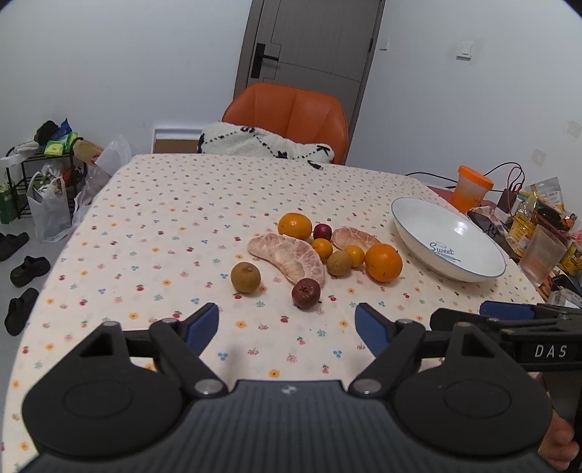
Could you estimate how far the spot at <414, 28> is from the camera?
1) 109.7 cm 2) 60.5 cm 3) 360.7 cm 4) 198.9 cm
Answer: 1) 109.7 cm
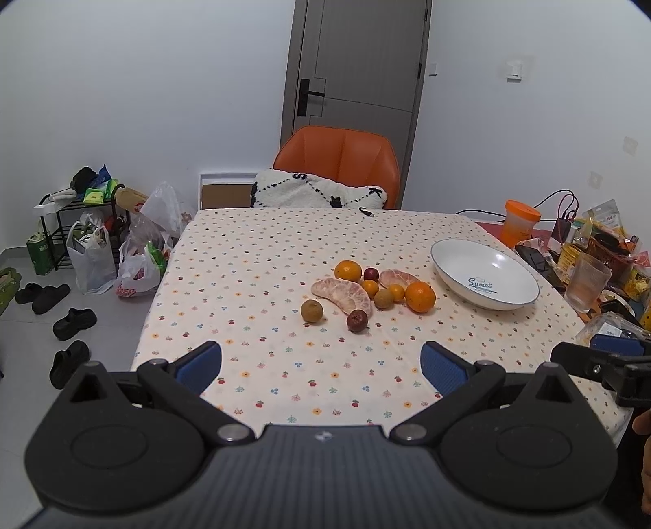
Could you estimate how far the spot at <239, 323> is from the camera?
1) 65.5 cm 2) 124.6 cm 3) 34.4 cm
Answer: 3) 34.4 cm
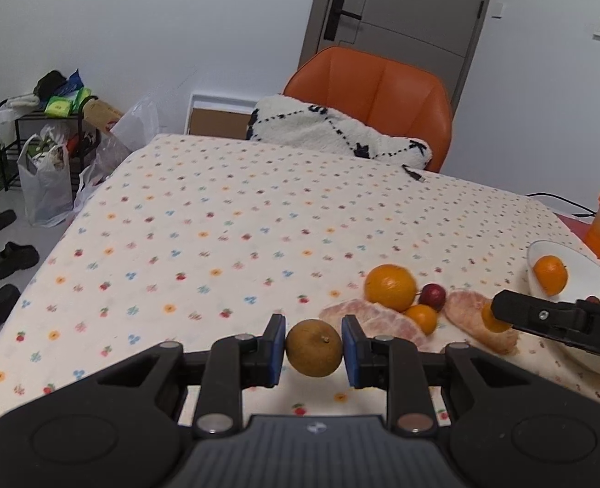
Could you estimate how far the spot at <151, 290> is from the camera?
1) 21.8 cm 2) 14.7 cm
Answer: 1) 21.8 cm
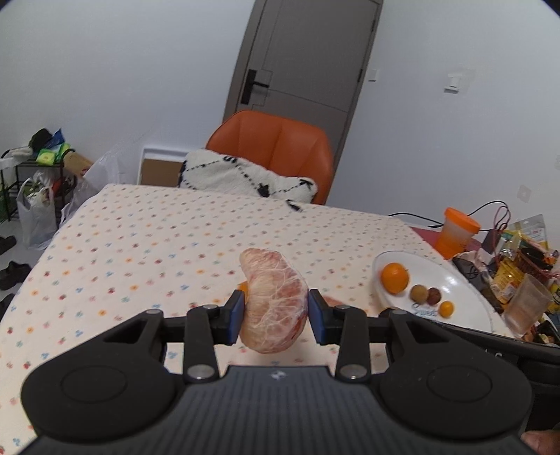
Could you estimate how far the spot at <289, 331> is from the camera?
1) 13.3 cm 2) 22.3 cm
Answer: 1) 13.3 cm
